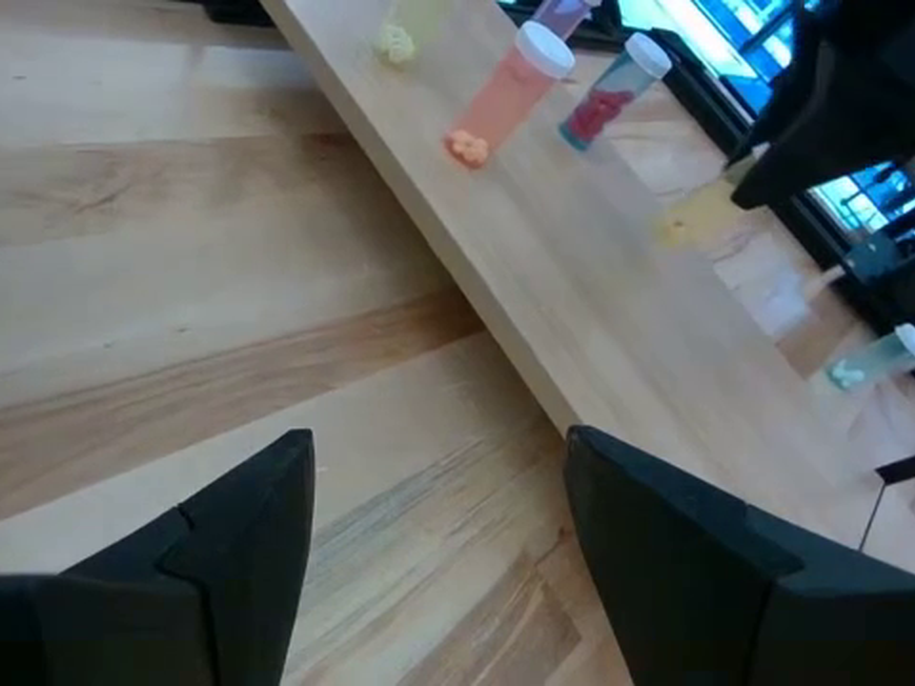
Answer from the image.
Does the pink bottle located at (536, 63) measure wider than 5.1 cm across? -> no
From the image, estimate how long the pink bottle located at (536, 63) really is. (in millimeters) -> Estimated 65 mm.
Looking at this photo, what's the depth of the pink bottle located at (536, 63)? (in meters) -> 0.251 m or so.
